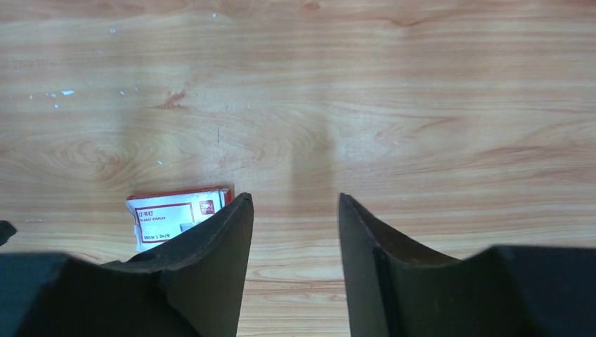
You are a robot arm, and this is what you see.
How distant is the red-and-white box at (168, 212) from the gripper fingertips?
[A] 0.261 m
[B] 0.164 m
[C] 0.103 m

[C]

